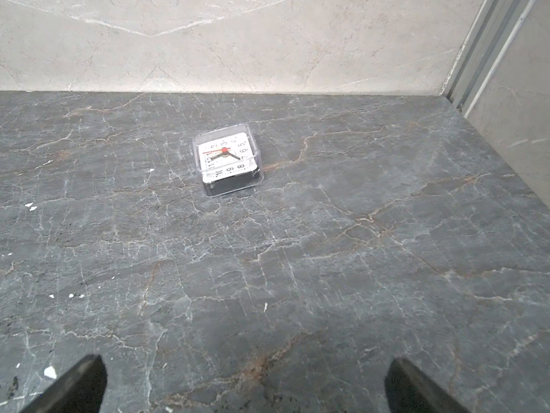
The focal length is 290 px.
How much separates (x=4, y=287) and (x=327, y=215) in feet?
0.84

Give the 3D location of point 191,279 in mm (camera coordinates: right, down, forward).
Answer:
(-63, 51, 210)

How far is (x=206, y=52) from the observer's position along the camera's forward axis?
393 millimetres

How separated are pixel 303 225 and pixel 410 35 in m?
0.32

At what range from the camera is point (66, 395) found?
70mm

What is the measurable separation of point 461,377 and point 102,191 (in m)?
0.31

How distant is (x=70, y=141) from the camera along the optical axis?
308mm

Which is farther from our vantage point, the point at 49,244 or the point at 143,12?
the point at 143,12

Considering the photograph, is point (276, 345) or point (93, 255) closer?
point (276, 345)

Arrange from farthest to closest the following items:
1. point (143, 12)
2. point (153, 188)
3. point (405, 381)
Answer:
point (143, 12), point (153, 188), point (405, 381)

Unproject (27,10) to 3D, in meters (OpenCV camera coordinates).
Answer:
(-0.319, -0.235, 0.340)

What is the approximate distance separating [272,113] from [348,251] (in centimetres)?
21.3

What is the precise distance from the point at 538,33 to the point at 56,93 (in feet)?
2.04

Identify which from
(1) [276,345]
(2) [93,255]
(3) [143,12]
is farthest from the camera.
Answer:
(3) [143,12]

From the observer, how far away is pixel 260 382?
17.1cm

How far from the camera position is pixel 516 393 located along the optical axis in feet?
0.60

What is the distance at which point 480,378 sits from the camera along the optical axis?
0.19 metres

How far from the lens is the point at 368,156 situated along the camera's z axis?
329 millimetres

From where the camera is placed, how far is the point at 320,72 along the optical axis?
428 millimetres

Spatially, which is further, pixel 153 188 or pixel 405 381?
pixel 153 188

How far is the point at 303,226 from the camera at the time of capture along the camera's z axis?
254 mm

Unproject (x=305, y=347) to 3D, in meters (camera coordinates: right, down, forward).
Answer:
(0.018, 0.084, 0.188)

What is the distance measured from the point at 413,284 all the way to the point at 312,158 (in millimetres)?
153
